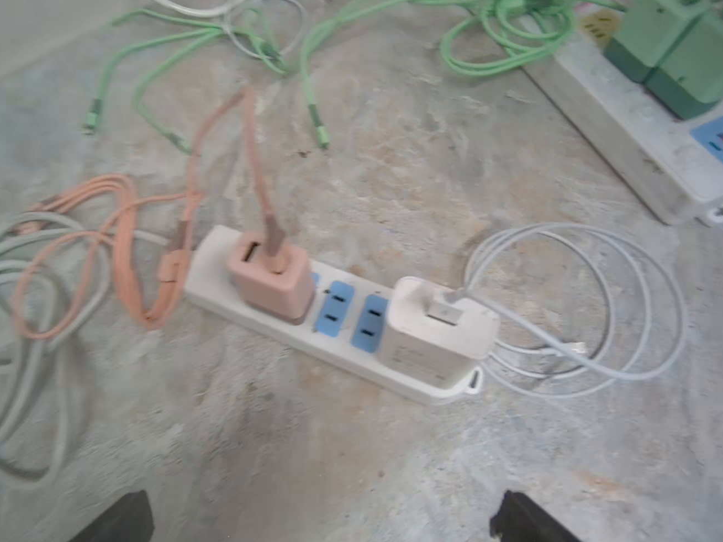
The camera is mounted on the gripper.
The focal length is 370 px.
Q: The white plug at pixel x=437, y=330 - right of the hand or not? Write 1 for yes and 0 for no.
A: 1
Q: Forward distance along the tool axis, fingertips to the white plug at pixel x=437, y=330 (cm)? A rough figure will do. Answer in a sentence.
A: Along the tool axis, the white plug at pixel x=437, y=330 sits beyond the tool tip by 7 centimetres.
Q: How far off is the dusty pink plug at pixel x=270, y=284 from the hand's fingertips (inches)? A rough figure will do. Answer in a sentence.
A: Measured from the fingertips, the dusty pink plug at pixel x=270, y=284 is 4 inches away.
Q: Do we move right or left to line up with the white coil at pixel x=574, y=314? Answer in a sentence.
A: The white coil at pixel x=574, y=314 lies to the gripper's right.
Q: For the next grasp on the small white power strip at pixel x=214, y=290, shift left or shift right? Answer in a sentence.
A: With the gripper as reference, the small white power strip at pixel x=214, y=290 sits to the left.
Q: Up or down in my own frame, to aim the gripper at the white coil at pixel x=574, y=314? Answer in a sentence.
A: For pointing at the white coil at pixel x=574, y=314, the required vertical shift in gripper coordinates is down.
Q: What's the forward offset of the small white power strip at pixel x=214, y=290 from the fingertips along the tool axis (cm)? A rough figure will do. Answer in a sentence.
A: Only counting the approach direction, the small white power strip at pixel x=214, y=290 is forward of the fingertip plane by 15 centimetres.
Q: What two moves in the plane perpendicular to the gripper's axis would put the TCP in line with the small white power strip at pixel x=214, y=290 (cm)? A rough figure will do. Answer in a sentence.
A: The sideways and vertical offset from the gripper's axis to the small white power strip at pixel x=214, y=290 is 7 centimetres left and 2 centimetres down.
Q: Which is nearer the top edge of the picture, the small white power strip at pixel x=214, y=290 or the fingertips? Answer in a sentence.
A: The small white power strip at pixel x=214, y=290 is closer to the top edge than the fingertips.
